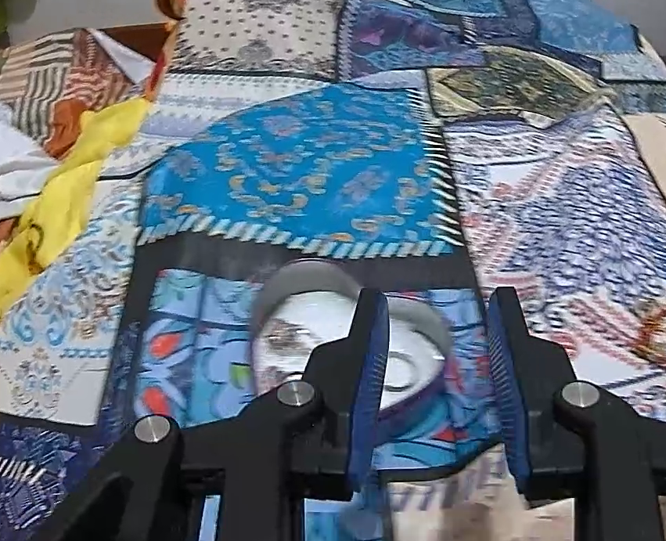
### Nearer to camera: the spot at [622, 69], or the spot at [441, 279]?
spot at [441, 279]

### Camera-to-spot at [92, 448] range? Give it in millimeters. Digits only.
227

### Tell me how far into the scene the spot at [83, 449] sits, measured from the camera. Give it in millimeters. Digits only.
238

### Could you estimate how far the spot at [151, 390] is from the camera? Give it in millimeters. Digits only.
240

### What's the range from the camera to the spot at [498, 30]? Give it in millimeters. Digits only.
659

### Kindly provide the distance between the spot at [92, 448] and the spot at [498, 30]. Give it in millimeters. Digits only.
751

